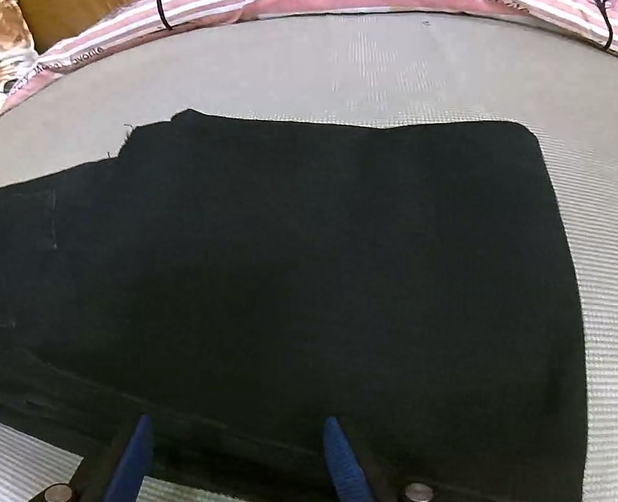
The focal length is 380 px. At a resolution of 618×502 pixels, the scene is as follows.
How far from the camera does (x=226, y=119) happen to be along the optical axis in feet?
0.788

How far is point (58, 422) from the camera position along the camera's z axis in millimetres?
147

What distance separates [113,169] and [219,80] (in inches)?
6.50

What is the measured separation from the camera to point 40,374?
0.161 meters

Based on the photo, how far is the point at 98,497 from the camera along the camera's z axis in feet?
0.195

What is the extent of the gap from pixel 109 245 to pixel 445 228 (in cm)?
18.2

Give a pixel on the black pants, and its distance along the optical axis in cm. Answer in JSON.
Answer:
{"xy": [239, 298], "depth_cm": 17.0}

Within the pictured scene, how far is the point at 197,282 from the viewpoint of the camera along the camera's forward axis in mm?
178

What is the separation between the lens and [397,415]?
0.437ft

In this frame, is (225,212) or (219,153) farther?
(219,153)

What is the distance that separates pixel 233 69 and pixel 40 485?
1.253ft

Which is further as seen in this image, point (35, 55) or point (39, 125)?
point (35, 55)

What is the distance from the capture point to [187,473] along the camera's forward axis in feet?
0.432

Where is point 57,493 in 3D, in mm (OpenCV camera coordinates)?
(-54, 52, 57)

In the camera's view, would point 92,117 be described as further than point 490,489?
Yes

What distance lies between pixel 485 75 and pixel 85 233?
0.344m

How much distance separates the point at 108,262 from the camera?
192 millimetres

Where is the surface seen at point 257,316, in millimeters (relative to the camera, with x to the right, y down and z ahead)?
(-23, 29, 164)
